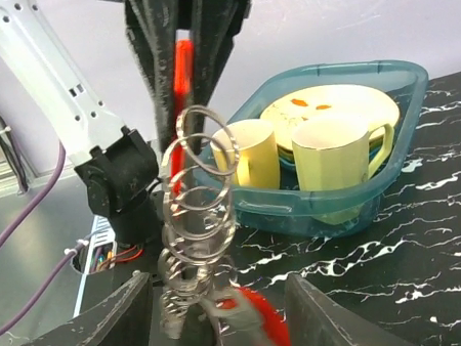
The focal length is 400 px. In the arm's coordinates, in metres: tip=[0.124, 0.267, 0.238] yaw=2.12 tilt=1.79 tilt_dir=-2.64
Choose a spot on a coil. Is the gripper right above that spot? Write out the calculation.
Coil: at (201, 224)
Going straight down, the gripper lands at: (217, 281)
Gap right in the picture ≈ -0.002 m
Gap up in the picture ≈ 0.014 m
Picture right, in the arm's axes = (cos(yaw), sin(yaw)) = (cos(2.12), sin(2.12)) = (-0.522, 0.853)
Picture up, in the arm's axes = (-sin(yaw), cos(yaw)) = (-0.853, -0.522)
Move = gap right × picture right + gap up × picture up = -0.002 × (-0.522, 0.853) + 0.014 × (-0.853, -0.522) = (-0.011, -0.009) m
Goal = tip + move = (0.124, 0.267) + (-0.011, -0.009) = (0.113, 0.258) m
Length of the move = √((-0.011)² + (-0.009)²) = 0.014 m
Lined up (within 0.02 m)? 0.014 < 0.02, so yes
